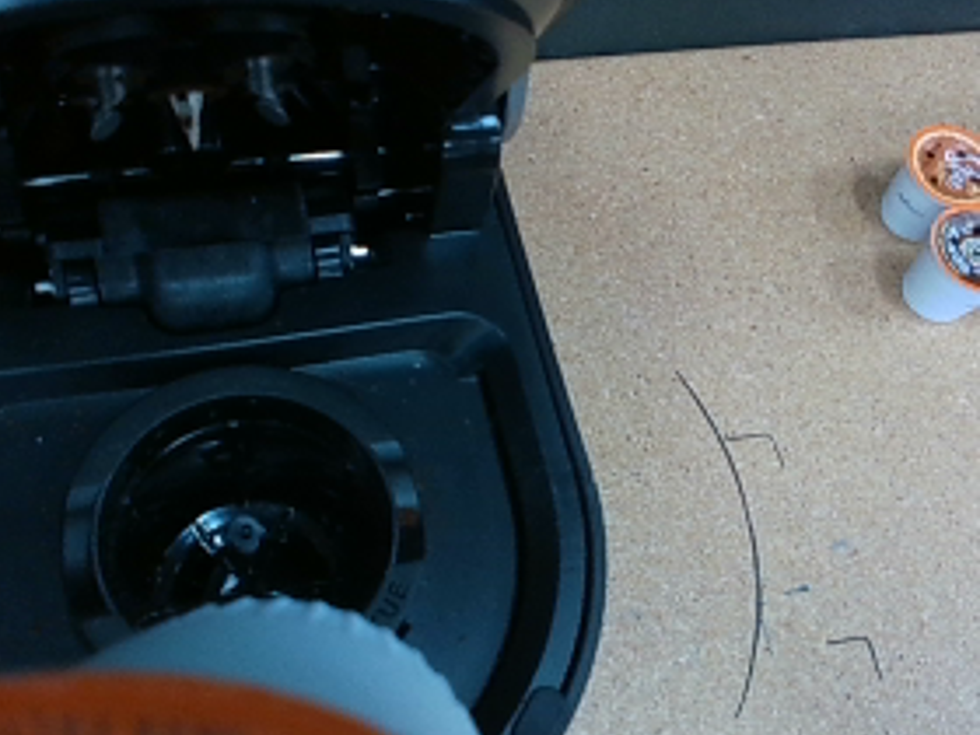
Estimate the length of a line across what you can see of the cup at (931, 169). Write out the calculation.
Actual size ≈ 4.9 cm
Edges: (931, 127), (931, 222)
Size in the image = 222 − 127 = 95 px
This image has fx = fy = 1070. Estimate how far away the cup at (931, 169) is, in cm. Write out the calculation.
Distance from the camera = focal length × actual size ÷ size in the image = 1070 × 4.9 ÷ 95 = 55.2 cm
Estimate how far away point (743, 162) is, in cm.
57.0
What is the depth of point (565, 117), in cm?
56.7
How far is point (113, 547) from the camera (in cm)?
18.0
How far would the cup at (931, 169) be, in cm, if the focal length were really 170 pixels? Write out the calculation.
Distance from the camera = focal length × actual size ÷ size in the image = 170 × 4.9 ÷ 95 = 8.8 cm
